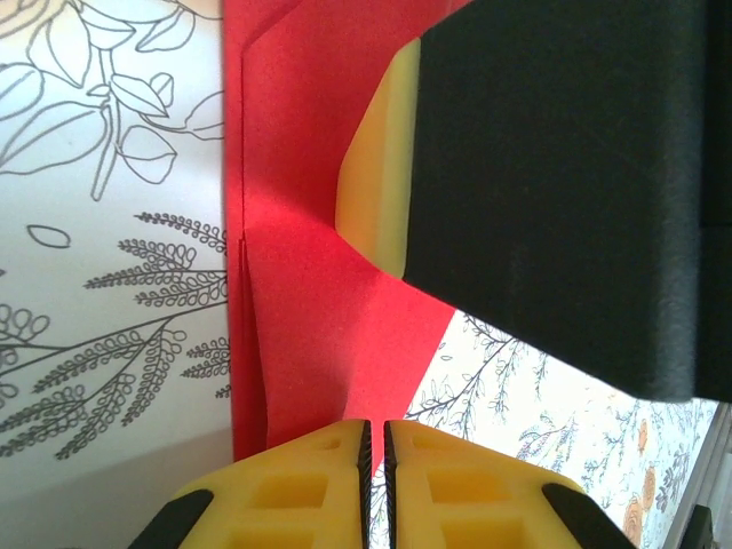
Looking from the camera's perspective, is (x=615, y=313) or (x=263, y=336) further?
(x=263, y=336)

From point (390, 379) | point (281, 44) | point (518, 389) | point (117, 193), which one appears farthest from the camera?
point (518, 389)

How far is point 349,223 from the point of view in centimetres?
8.8

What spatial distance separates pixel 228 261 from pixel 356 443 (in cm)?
4.2

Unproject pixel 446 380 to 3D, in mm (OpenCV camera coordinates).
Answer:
(23, 32, 136)

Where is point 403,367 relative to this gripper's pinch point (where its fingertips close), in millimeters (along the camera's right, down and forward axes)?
(7, -9, 27)

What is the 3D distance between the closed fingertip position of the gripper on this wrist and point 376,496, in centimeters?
3.0

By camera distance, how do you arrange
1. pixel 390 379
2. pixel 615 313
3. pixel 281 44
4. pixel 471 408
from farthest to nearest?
1. pixel 471 408
2. pixel 390 379
3. pixel 281 44
4. pixel 615 313

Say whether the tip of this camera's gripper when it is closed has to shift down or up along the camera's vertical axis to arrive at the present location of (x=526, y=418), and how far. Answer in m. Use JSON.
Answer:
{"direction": "down", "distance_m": 0.021}

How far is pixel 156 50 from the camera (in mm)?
78

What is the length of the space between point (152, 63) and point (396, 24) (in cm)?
6.5

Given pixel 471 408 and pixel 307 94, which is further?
pixel 471 408

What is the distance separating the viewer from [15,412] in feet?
0.21

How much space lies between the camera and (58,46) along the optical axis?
6.8cm

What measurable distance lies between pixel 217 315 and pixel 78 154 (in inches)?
1.38

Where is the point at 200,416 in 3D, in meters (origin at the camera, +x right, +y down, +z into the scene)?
(-0.031, 0.026, 0.082)

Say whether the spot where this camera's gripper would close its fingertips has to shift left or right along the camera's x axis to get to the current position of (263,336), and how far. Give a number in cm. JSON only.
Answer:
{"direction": "left", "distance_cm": 2.4}

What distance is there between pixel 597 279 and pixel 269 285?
0.06 m

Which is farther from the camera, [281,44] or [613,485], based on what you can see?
[613,485]

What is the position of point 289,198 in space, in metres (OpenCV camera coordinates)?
(-0.017, -0.017, 0.096)

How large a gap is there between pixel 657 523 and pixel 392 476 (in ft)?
1.10

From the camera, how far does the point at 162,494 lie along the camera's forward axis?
0.08 meters

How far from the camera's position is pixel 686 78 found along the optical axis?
0.141 ft

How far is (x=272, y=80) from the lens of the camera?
0.09m

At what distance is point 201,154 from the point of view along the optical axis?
83 millimetres

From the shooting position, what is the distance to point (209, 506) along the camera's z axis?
0.06 m

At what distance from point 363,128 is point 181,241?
3.9 centimetres
